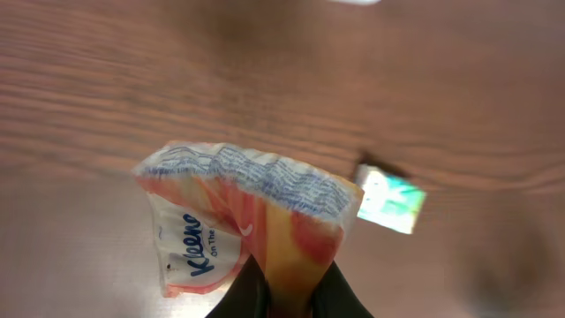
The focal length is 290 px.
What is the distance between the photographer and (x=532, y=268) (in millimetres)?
432

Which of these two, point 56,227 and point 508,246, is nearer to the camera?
point 56,227

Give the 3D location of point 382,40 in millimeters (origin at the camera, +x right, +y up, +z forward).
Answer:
(117, 142, 339)

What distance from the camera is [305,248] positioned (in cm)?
7.1

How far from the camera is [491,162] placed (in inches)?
15.75

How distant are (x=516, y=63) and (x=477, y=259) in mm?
286

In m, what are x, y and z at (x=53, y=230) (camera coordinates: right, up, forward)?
(-0.200, -0.061, 0.245)

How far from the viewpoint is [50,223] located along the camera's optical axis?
24.4 centimetres

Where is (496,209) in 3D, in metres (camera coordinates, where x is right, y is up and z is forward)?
(0.303, -0.071, 0.405)

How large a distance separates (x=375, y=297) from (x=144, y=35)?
38.0cm

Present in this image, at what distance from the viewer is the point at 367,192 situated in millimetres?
303

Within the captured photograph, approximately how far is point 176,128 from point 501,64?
44.1cm

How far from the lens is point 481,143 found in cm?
39.3

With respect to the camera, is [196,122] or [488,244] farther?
[488,244]

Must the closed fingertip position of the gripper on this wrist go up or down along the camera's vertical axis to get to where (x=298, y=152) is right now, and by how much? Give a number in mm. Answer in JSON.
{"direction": "up", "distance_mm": 42}

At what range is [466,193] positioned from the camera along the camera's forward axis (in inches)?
15.25

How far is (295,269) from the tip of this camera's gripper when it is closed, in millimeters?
25

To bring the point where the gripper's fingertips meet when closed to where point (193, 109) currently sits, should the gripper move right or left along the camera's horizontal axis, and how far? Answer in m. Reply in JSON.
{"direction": "left", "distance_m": 0.087}

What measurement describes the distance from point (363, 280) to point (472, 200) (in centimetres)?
19.4

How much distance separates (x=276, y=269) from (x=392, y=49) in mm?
342

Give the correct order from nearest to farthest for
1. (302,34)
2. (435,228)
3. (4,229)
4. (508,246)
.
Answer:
(4,229)
(302,34)
(435,228)
(508,246)

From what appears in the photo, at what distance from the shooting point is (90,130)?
25.1cm

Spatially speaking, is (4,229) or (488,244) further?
(488,244)

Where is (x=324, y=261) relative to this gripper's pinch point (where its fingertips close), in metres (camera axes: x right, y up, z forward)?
(0.011, 0.009, -0.025)

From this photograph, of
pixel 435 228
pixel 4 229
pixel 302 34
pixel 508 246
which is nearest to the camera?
pixel 4 229

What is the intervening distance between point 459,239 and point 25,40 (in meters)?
0.52

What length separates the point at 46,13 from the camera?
0.782ft
